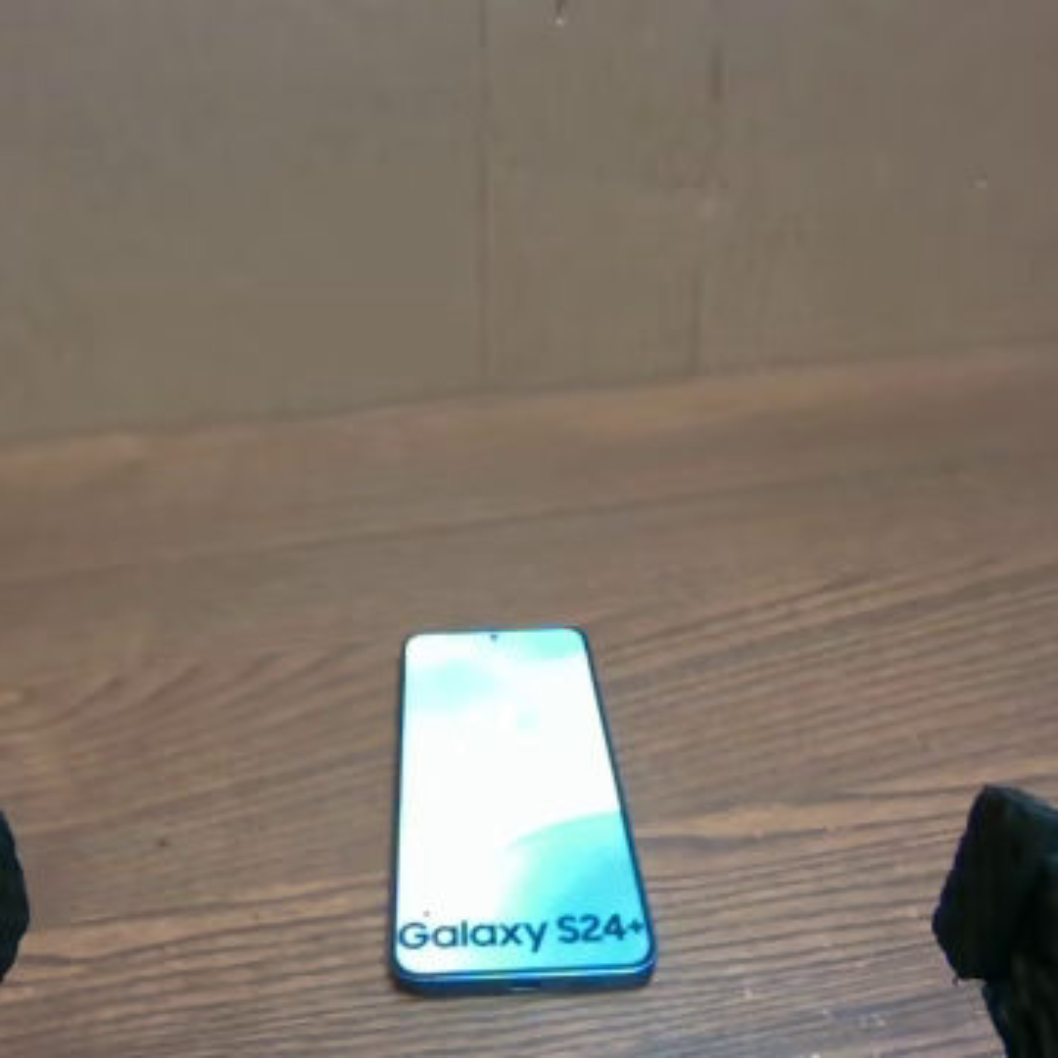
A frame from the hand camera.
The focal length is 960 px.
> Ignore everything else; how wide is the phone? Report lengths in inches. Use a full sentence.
The real width of the phone is roughly 2.9 inches.
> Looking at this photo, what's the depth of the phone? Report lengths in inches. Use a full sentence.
The distance between the camera and the phone comes out to 11.2 inches.
